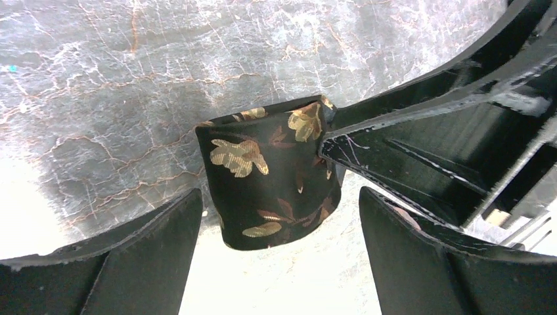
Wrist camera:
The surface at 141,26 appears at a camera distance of 0.16 m.
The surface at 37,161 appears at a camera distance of 0.14 m.
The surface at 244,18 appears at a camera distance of 0.20 m.
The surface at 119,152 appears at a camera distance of 0.16 m.
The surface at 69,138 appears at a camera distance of 0.14 m.
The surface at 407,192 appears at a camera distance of 0.15 m.
